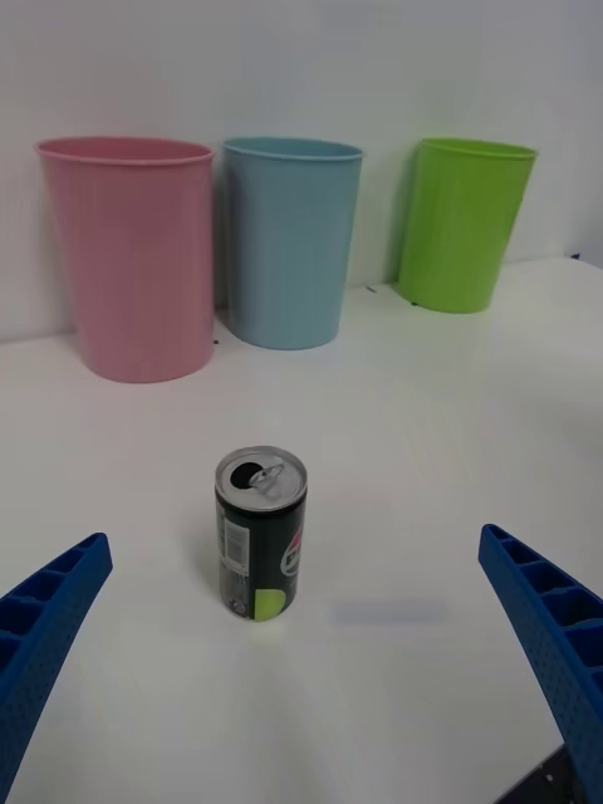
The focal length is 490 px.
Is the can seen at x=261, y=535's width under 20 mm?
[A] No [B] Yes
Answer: [A]
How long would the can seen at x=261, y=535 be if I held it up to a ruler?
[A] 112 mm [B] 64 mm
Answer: [A]
